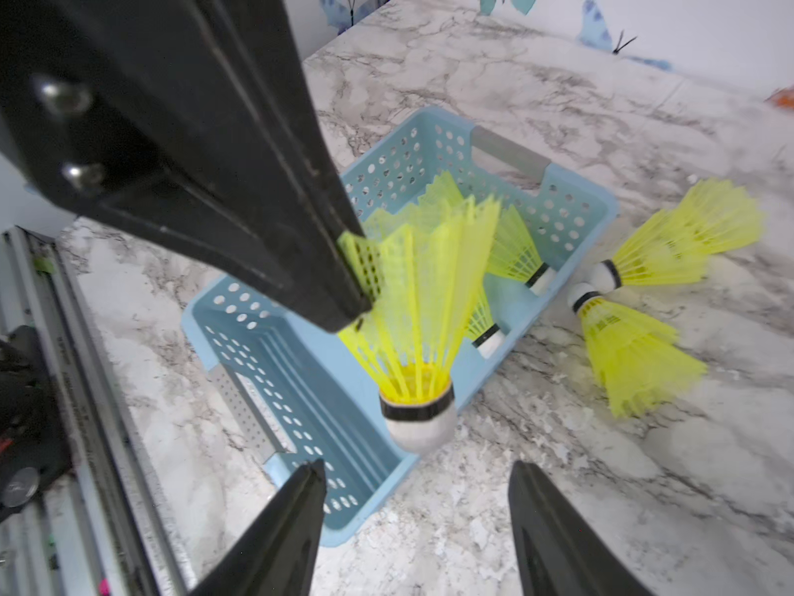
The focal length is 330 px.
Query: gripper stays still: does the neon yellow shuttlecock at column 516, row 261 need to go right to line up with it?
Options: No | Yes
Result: No
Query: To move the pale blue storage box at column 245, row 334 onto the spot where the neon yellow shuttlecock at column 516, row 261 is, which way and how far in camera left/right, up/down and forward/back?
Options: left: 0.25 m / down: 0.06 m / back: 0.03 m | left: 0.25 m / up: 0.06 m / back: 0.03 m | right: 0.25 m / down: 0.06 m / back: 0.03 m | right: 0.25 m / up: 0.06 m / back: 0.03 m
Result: right: 0.25 m / up: 0.06 m / back: 0.03 m
